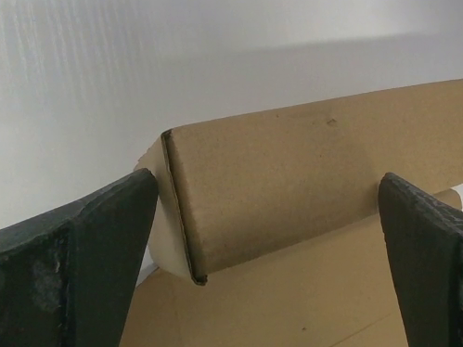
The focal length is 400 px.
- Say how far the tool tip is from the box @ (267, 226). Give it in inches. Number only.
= 0.8
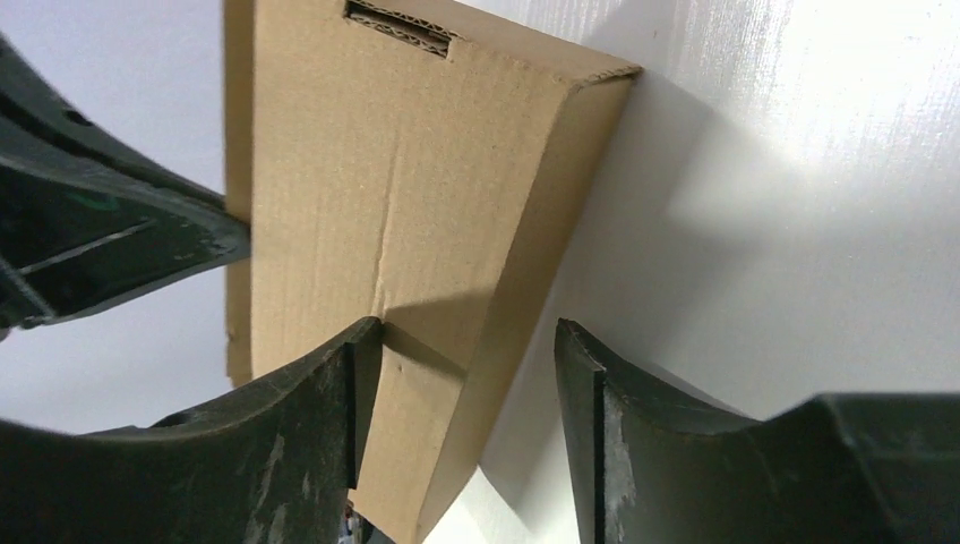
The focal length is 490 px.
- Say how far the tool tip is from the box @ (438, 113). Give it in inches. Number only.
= 2.6
